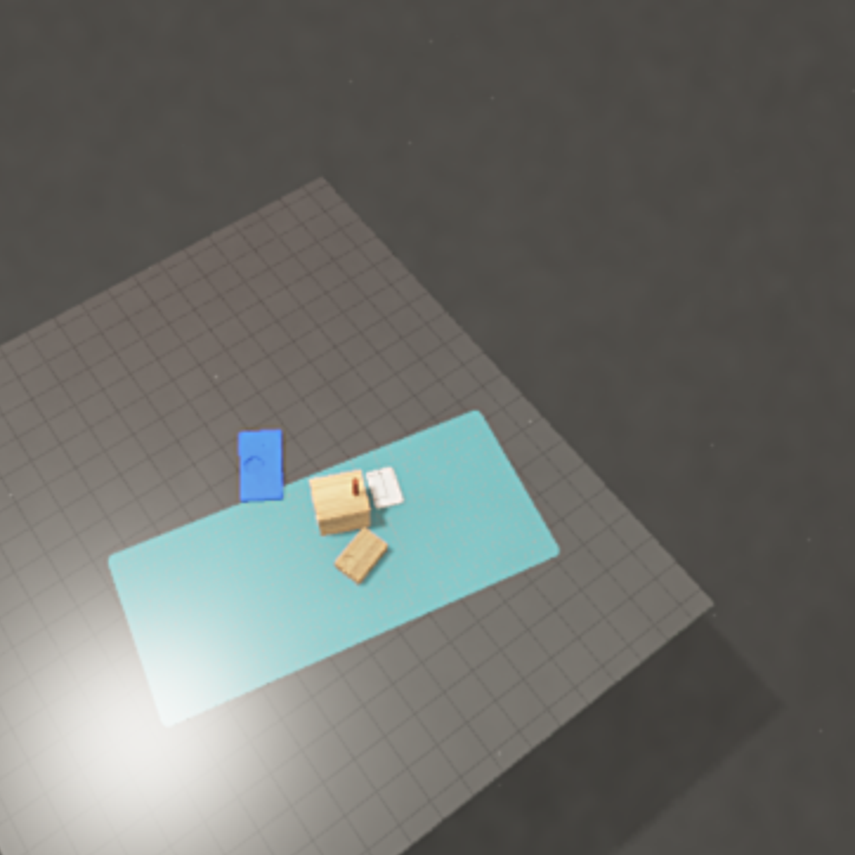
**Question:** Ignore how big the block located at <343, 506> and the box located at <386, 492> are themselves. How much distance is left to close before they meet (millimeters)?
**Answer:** 13 millimeters

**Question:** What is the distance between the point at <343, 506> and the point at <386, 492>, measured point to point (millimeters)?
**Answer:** 95 millimeters

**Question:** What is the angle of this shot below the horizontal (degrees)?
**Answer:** 61°

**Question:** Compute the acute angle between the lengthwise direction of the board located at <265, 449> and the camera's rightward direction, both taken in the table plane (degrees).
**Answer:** 84°

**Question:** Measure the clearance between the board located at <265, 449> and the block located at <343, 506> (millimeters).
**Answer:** 44 millimeters

